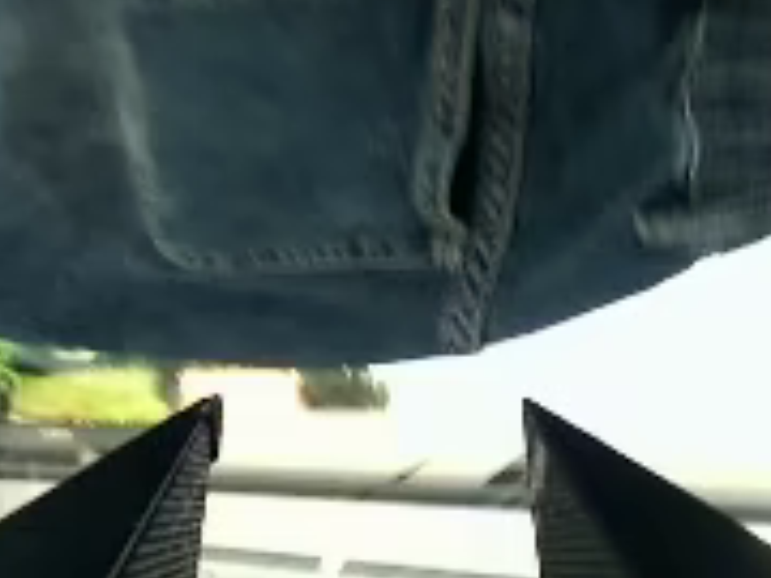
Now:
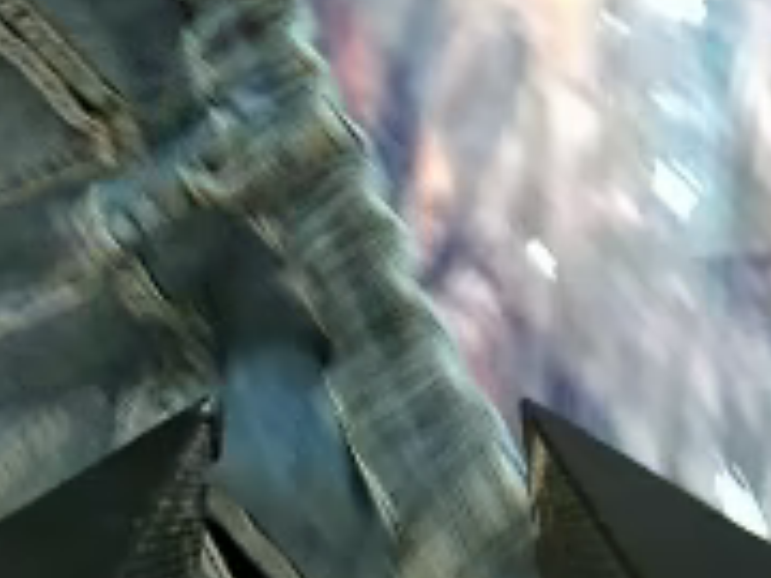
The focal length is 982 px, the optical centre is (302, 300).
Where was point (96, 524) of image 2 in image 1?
on the gripper
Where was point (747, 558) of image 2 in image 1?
on the gripper
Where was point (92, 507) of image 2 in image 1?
on the gripper
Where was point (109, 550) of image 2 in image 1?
on the gripper
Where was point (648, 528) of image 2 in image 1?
on the gripper
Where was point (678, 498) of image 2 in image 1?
on the gripper
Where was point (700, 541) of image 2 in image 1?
on the gripper
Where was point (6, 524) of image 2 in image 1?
on the gripper
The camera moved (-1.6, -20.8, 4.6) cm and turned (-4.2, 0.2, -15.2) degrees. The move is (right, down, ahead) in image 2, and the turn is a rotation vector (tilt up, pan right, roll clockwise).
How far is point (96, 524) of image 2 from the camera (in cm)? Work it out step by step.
Match in image 1: it moves with the camera, so can't triangulate
Depth by eye: about 12.4 cm
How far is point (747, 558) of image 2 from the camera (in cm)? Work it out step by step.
Match in image 1: it moves with the camera, so can't triangulate
Depth by eye: about 11.4 cm
